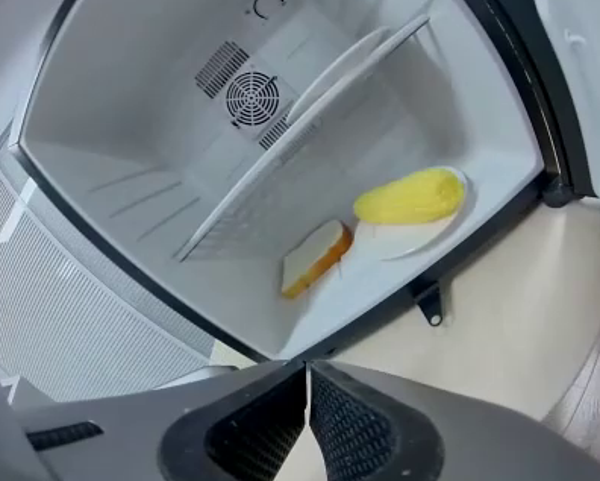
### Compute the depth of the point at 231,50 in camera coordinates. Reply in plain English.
The point at 231,50 sits about 278 millimetres away.

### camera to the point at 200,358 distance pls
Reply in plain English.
It's about 1155 millimetres away.

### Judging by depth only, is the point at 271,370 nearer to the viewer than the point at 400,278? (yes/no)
Yes

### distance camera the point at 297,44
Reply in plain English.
The camera is 272 millimetres from the point at 297,44.

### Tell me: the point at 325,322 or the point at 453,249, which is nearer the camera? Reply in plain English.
Pretty sure it's the point at 453,249.

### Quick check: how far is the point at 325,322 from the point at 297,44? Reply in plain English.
Looks like 375 millimetres.

